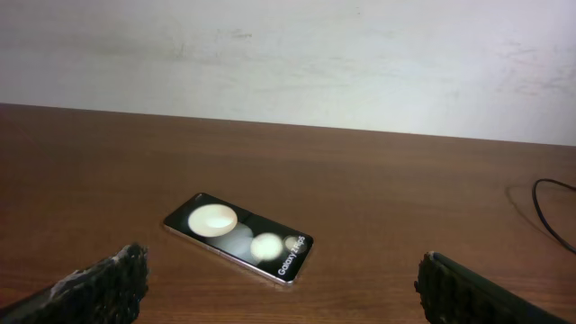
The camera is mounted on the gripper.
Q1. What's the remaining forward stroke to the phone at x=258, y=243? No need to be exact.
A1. 18 centimeters in the pointing direction.

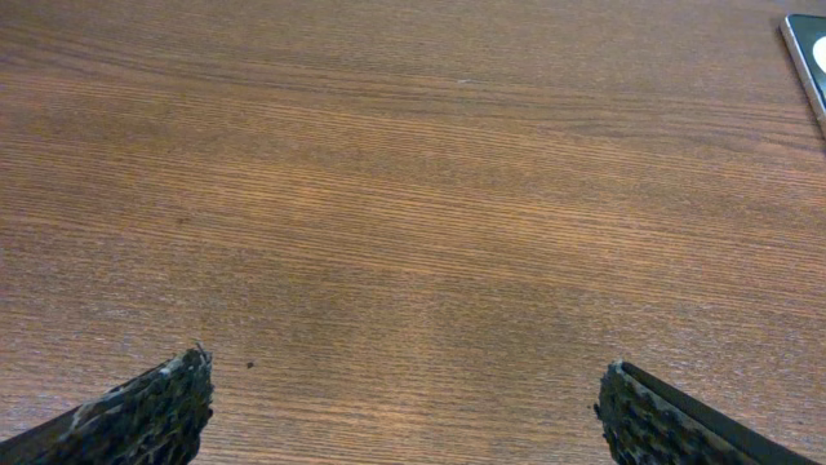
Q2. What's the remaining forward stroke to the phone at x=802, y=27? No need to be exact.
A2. 26 centimeters in the pointing direction.

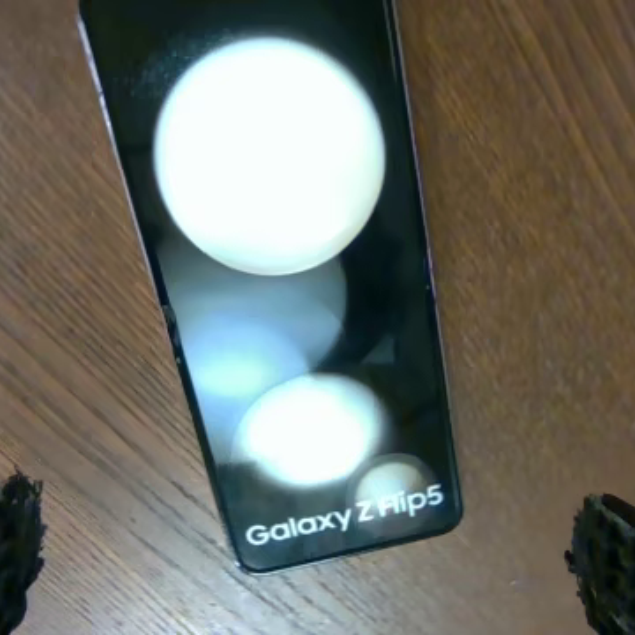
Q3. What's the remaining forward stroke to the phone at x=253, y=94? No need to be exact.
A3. 8 centimeters in the pointing direction.

